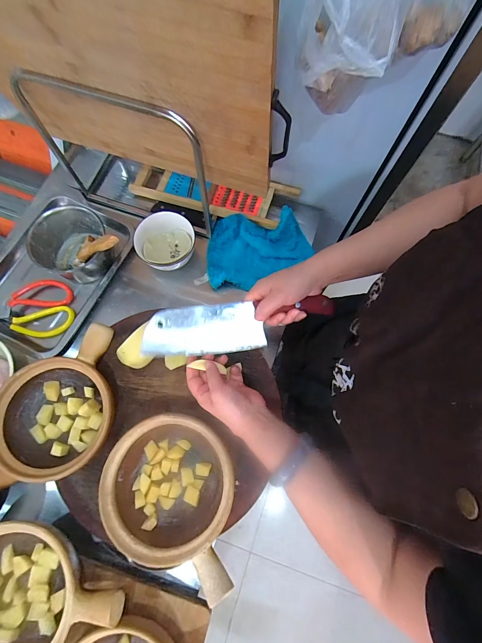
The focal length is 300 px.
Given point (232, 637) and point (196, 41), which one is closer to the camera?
point (196, 41)

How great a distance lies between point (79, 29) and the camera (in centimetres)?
30.4

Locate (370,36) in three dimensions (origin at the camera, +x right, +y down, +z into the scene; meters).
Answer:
(0.122, -0.269, 0.280)

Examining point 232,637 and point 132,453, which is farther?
point 232,637

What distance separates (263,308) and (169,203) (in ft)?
1.186

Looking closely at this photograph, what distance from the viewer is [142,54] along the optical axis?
310 millimetres

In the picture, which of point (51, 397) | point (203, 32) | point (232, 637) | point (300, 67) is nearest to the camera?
point (203, 32)

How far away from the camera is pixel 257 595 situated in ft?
3.653

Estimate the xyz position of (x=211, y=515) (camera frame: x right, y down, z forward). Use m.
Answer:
(-0.042, 0.274, 0.421)

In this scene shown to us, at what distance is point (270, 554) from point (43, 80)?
1492 millimetres

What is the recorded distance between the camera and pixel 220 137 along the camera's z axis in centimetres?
40.4

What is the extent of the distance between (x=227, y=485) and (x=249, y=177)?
460mm

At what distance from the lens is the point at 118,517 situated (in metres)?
0.392

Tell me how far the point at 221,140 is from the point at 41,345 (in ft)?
1.571

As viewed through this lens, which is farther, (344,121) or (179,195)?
(179,195)

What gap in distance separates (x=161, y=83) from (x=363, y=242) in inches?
12.10

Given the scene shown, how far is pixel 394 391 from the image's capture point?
0.726ft

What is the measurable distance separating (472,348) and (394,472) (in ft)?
0.336

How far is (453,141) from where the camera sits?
167.8cm

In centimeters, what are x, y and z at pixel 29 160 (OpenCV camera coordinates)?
(-67.9, -51.6, 95.3)

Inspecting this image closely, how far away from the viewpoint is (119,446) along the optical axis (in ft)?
1.349

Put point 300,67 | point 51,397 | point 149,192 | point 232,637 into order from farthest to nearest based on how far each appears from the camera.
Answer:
point 232,637 > point 149,192 > point 51,397 > point 300,67

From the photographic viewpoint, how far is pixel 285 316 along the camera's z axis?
1.403 ft
